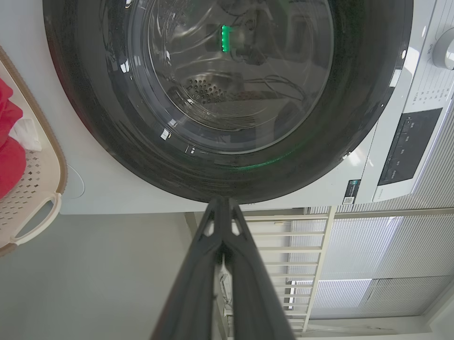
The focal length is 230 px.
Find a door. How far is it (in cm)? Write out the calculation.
Pixel: (83, 94)
Edge pixels: (70, 102), (388, 102)
Apparent span = 388 - 70 = 318 px
Real span ~ 46.7 cm
Distance = focal length * real span / apparent span = 230 * 46.7 / 318 = 33.8 cm
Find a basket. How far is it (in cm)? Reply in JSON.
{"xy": [48, 156], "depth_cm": 41.8}
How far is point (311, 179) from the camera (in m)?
0.402
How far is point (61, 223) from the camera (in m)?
0.585
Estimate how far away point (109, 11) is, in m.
0.287
